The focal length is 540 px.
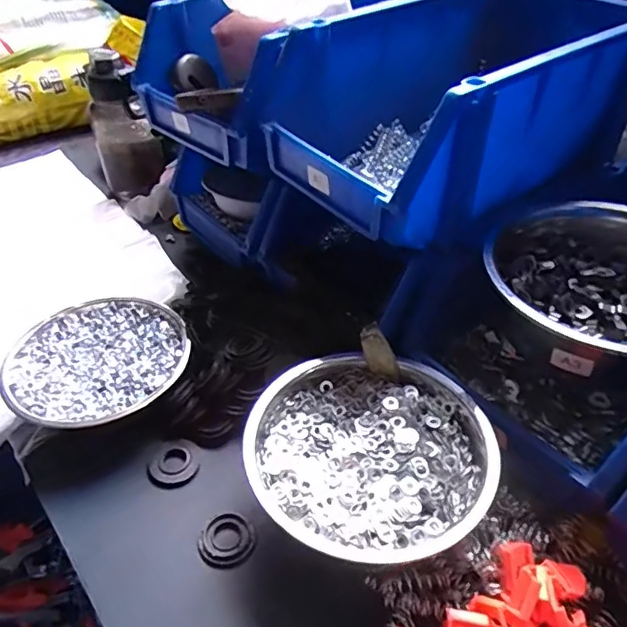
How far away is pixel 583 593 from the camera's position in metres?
0.373

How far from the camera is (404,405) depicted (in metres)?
0.450

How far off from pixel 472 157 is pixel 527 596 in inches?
12.47

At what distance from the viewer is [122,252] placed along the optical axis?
734 mm

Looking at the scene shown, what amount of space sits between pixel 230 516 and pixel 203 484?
4.2 centimetres

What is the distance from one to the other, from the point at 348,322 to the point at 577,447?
22.7 centimetres

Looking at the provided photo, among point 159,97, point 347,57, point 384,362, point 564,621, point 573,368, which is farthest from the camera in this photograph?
point 159,97

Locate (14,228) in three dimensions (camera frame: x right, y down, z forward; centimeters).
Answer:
(-49.4, -14.0, 88.7)

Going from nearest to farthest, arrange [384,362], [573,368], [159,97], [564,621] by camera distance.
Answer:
[564,621] → [573,368] → [384,362] → [159,97]

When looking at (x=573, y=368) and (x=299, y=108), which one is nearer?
(x=573, y=368)

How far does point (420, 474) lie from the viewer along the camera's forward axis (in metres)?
0.399

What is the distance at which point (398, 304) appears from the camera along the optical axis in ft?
1.559

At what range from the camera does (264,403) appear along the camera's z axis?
0.441m

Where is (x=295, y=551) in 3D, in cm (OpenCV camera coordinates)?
(-1.4, 18.8, 42.1)

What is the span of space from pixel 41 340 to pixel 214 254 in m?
0.227

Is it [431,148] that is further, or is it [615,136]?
[615,136]

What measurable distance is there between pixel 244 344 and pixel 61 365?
177 millimetres

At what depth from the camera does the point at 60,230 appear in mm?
860

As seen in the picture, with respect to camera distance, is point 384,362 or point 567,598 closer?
point 567,598

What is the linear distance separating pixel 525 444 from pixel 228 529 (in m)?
0.249

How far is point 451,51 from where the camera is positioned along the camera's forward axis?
62.2 centimetres

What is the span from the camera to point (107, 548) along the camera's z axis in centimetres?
41.7

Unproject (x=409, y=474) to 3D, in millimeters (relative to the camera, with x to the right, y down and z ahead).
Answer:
(72, 120, 399)
